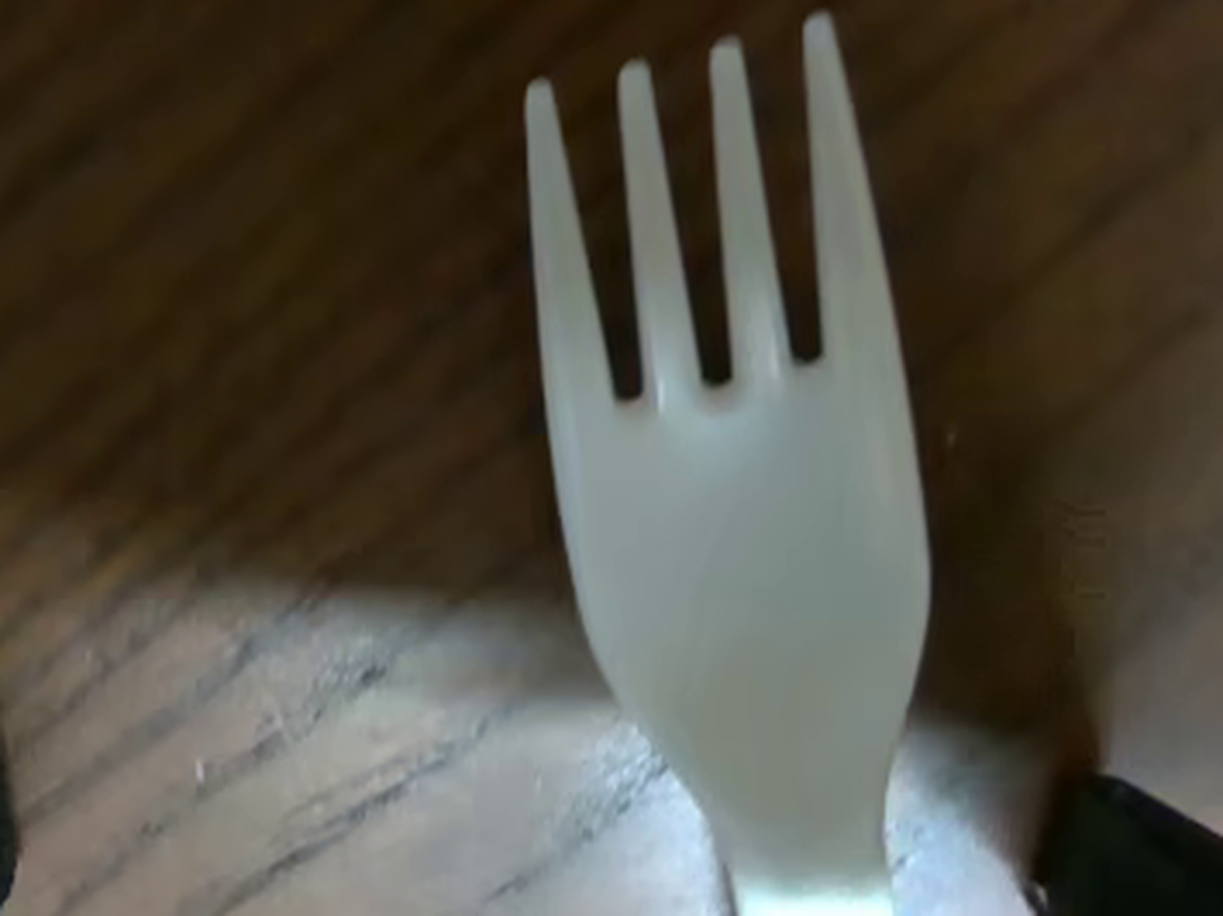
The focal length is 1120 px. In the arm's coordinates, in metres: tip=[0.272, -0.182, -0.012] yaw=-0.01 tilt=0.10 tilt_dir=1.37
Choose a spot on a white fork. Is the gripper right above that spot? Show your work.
White fork: pixel (738, 487)
Going straight down, the gripper lands at: (514, 831)
Error right in the image ≈ 0.017 m
Error up in the image ≈ 0.034 m
Image right, in the arm's axes = (cos(yaw), sin(yaw)) = (cos(-0.01), sin(-0.01)) = (1.000, -0.010)
Image up, in the arm's axes = (-sin(yaw), cos(yaw)) = (0.010, 1.000)
Move = error right × image right + error up × image up = 0.017 × (1.000, -0.010) + 0.034 × (0.010, 1.000) = (0.017, 0.034) m
New position = tip + move = (0.272, -0.182) + (0.017, 0.034) = (0.289, -0.148) m
Length of the move = √(0.017² + 0.034²) = 0.038 m
Lined up (within 0.02 m)? 0.038 ≥ 0.02, so no
